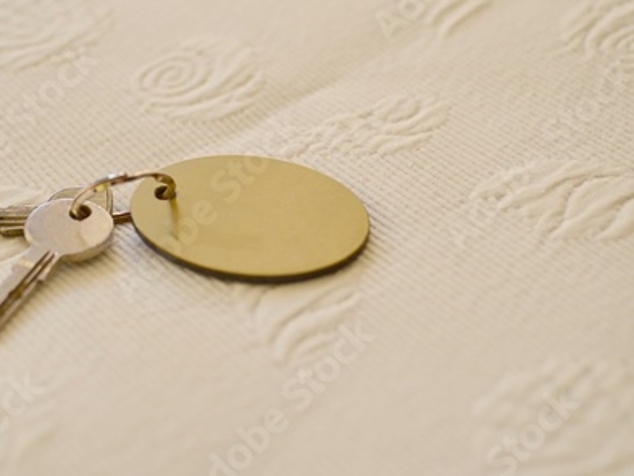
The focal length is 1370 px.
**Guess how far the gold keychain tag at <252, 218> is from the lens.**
0.340 m

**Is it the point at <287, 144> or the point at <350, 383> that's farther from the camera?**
the point at <287, 144>

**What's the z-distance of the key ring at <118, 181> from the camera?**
0.336 m

